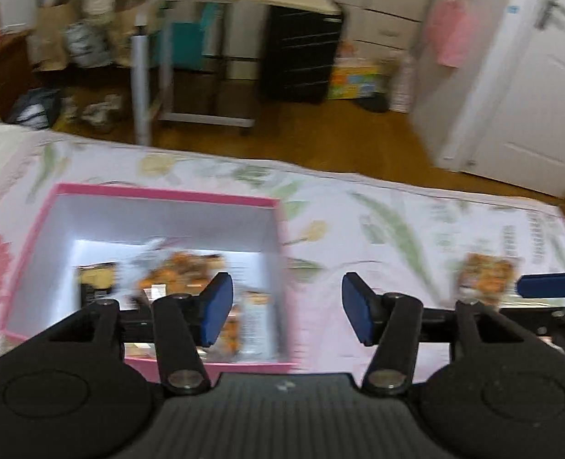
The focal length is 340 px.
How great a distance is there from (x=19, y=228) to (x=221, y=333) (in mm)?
377

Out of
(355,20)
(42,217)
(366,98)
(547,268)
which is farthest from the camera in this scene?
(366,98)

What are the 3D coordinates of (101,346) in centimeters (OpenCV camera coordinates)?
(-4.2, 2.8, 6.9)

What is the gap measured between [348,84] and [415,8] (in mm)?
586

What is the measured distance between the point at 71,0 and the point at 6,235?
1.375 meters

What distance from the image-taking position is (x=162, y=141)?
49.04 inches

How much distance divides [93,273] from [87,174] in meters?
0.226

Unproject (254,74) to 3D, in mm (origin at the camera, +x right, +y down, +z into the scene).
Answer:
(-148, -808, 1664)

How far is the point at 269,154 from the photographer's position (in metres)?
1.328

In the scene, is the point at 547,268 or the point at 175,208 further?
the point at 547,268

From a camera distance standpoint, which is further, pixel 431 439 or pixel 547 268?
pixel 547 268

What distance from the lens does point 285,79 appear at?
1513 millimetres

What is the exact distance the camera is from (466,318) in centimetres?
8.3

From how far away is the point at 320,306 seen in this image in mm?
441

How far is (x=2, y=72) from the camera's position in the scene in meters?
0.709

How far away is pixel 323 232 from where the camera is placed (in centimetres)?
52.4

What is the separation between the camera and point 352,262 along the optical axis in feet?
1.619

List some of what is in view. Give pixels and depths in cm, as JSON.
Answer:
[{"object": "box", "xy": [169, 195], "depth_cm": 38.5}]
